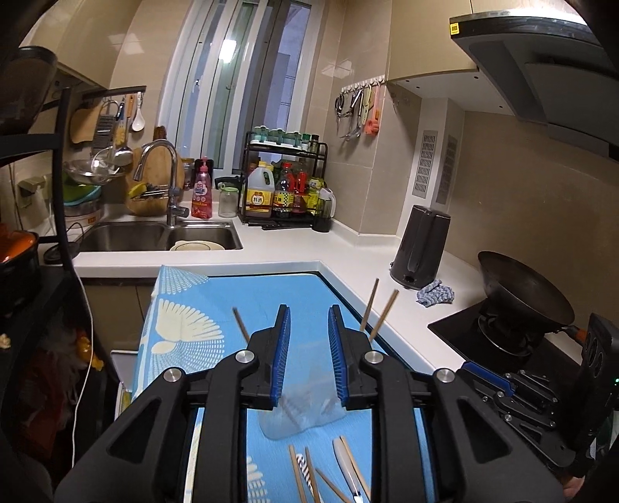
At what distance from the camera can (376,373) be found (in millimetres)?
69

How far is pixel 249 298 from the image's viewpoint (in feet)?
1.925

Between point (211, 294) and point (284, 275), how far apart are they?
244mm

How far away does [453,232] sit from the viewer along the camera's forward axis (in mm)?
910

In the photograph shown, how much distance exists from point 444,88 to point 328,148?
66.4 centimetres

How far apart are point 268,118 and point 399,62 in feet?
2.492

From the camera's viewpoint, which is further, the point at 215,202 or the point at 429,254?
the point at 215,202

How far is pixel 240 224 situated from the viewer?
3.334ft

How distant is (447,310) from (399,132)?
0.701 m

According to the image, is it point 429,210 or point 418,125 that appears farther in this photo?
point 418,125

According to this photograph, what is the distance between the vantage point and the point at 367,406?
63mm

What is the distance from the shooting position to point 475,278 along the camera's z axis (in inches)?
30.80

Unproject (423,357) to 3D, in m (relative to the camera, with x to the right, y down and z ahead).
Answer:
(0.224, 0.209, 0.400)

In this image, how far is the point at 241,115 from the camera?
1.074 metres

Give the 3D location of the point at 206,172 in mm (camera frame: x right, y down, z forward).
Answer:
(-472, -364, 974)

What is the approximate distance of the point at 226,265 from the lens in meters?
0.648

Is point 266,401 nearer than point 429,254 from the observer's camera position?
Yes

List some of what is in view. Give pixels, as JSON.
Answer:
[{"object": "clear plastic container", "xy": [305, 410]}]
